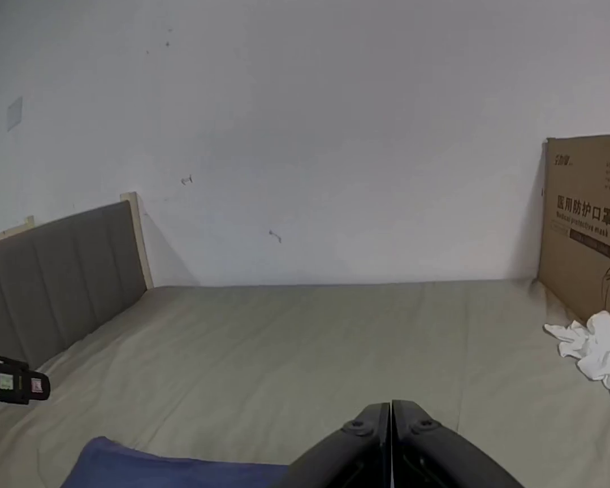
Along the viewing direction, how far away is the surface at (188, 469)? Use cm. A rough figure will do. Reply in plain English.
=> In camera coordinates, the surface at (188, 469) has a depth of 39 cm.
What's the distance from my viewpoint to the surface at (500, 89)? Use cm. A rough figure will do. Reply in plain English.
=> The camera sees the surface at (500, 89) at a depth of 81 cm.
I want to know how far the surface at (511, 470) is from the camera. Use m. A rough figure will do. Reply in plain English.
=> The distance from the camera to the surface at (511, 470) is 0.29 m.
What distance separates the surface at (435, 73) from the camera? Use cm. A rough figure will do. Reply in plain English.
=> The z-distance from the camera to the surface at (435, 73) is 85 cm.
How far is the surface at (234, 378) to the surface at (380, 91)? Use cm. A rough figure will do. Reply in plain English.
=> Straight-line distance, the surface at (234, 378) to the surface at (380, 91): 88 cm.
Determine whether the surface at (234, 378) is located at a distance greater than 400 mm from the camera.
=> Yes.
